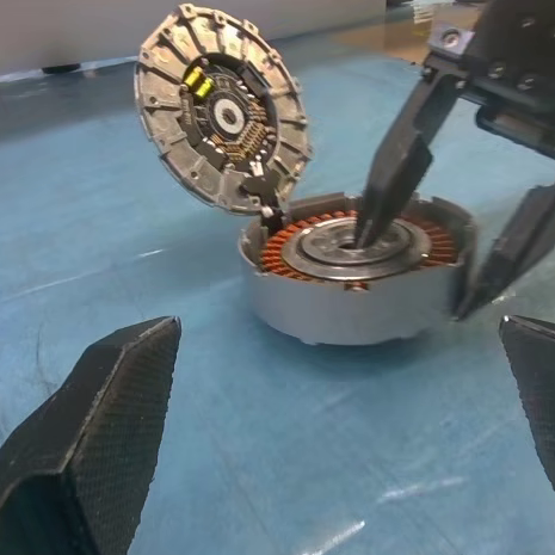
Before the grasp: does the lid seen at (223, 118) fit within a 0.06 m grip aperture?
(a) Yes
(b) No
Answer: b
